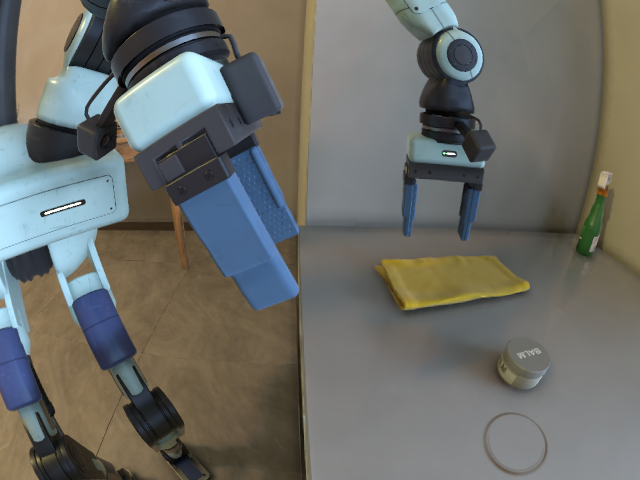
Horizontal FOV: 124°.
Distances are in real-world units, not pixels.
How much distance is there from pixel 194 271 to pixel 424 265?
55.33 inches

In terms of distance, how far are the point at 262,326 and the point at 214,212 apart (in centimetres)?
114.9

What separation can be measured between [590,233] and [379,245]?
1.864ft

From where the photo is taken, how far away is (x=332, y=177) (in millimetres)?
590

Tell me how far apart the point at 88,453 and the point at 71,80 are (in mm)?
607

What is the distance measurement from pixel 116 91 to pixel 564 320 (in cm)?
58.1

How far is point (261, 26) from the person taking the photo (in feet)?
5.025

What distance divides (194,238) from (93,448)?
155.1 cm

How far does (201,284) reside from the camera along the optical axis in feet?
4.743

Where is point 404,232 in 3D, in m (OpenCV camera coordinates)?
(0.113, -0.010, 0.385)

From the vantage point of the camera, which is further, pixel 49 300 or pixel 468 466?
pixel 49 300

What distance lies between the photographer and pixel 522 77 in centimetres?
51.0

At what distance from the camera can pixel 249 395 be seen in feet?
2.849

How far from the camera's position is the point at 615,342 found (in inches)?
10.62

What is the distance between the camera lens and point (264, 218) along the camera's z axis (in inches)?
8.72

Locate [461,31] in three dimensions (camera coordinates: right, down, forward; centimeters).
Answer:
(15.1, -22.3, 23.7)

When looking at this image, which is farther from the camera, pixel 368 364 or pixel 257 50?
pixel 257 50

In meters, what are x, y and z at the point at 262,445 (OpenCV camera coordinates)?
(-0.166, 0.593, 0.702)

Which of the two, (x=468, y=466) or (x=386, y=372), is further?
(x=386, y=372)

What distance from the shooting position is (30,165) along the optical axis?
24.8 cm

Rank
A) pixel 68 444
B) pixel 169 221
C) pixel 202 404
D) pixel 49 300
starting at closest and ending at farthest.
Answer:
pixel 68 444 → pixel 202 404 → pixel 49 300 → pixel 169 221

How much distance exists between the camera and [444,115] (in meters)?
0.291

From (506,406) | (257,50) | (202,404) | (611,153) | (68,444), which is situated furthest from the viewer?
(257,50)
